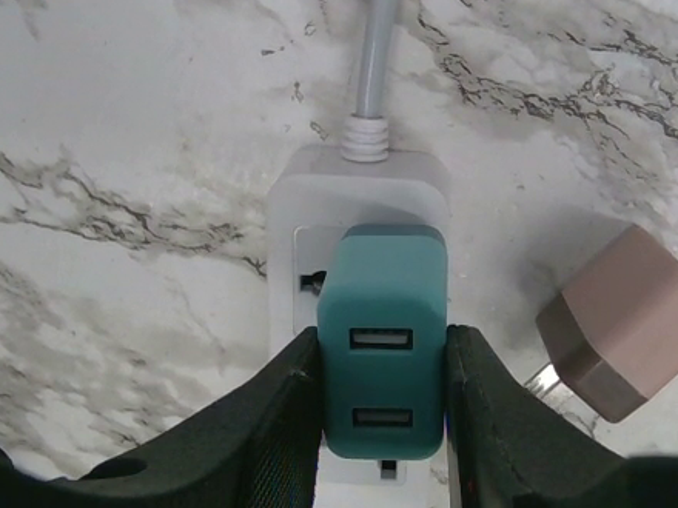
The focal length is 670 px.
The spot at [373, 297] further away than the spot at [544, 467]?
yes
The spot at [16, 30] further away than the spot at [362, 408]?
yes
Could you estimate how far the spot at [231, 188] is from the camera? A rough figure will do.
roughly 21 cm
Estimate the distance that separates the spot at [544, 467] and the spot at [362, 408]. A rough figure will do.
roughly 7 cm
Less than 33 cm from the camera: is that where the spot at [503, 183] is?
yes
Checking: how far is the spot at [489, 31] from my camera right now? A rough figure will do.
roughly 18 cm
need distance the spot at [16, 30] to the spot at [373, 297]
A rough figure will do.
roughly 14 cm
